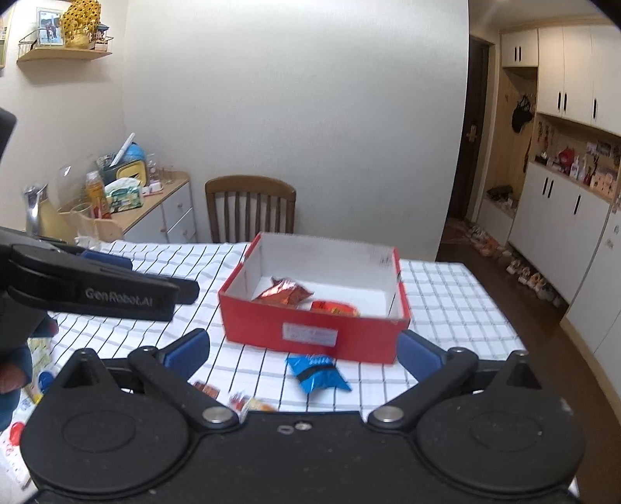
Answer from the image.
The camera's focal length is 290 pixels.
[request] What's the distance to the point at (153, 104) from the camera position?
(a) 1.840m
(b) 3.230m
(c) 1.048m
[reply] c
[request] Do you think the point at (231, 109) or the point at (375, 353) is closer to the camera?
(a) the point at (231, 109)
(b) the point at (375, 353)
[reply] b
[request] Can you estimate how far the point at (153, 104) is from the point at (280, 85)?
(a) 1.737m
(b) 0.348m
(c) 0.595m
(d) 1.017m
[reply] c
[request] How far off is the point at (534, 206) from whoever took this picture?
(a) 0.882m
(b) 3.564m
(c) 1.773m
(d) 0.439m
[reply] c
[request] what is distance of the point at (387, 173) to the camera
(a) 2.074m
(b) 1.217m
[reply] b
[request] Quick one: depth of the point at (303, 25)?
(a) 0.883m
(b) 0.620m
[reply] a
